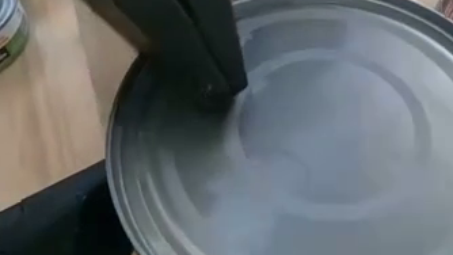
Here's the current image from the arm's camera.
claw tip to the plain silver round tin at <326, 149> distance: 2.0 cm
